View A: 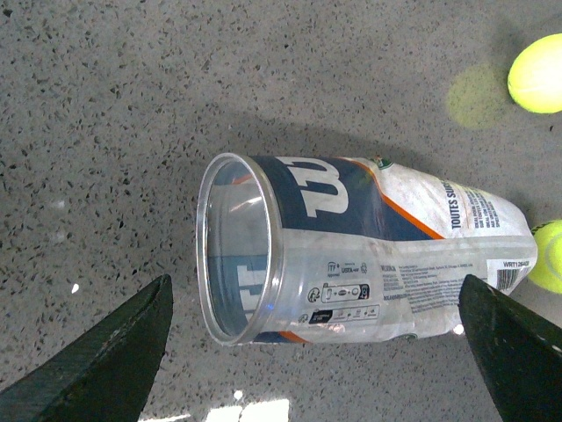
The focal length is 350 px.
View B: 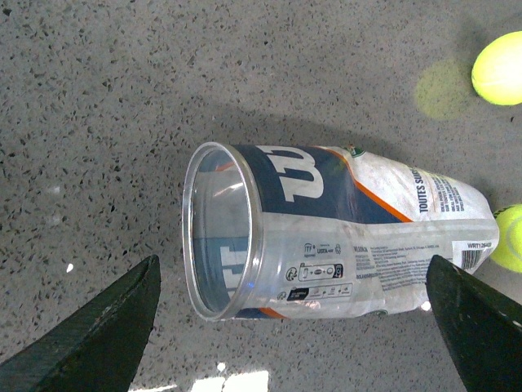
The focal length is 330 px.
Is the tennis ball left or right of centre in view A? right
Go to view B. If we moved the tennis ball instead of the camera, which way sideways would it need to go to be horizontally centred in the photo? left
